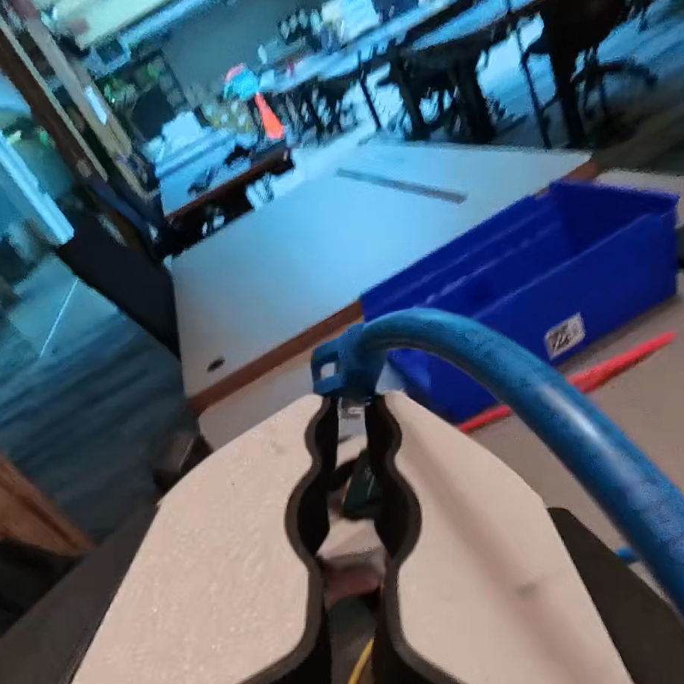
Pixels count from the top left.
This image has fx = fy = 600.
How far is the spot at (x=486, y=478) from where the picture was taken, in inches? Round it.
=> Approximately 4 inches.
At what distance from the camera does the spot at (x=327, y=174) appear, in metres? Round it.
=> Approximately 1.98 metres.
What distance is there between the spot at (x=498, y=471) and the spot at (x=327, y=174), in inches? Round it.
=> Approximately 77 inches.
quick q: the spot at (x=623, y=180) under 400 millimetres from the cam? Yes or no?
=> No.
